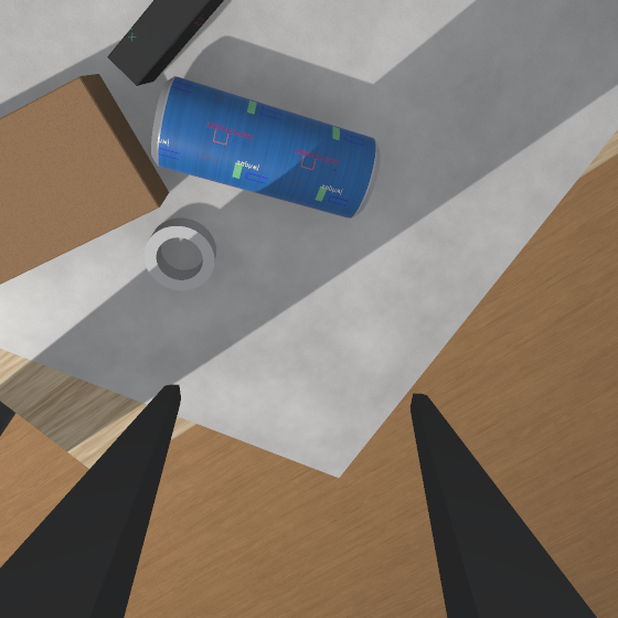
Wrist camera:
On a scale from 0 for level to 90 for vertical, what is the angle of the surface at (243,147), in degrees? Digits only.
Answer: 6
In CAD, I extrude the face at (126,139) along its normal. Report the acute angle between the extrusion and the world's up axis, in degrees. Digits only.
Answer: 90
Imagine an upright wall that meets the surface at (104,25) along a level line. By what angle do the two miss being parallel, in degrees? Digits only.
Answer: 90
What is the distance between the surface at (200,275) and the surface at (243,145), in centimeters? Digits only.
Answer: 10.7
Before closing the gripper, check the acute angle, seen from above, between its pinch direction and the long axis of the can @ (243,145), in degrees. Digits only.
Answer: 14
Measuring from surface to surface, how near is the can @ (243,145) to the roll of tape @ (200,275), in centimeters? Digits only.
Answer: 3.8
